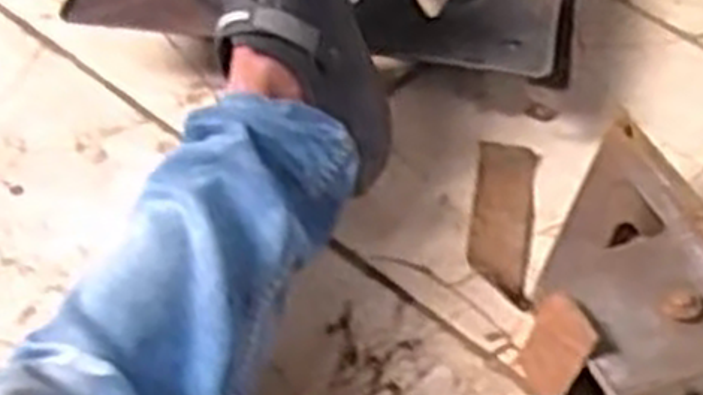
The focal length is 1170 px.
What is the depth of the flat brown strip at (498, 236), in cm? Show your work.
Opposite edges: (524, 146), (517, 309)
Physical span ≈ 13.8 cm
Apparent span = √((524 − 517)² + (309 − 146)²) = 163 px
Depth = focal length × physical span ÷ apparent span = 1170 × 13.8 ÷ 163 = 99.1 cm
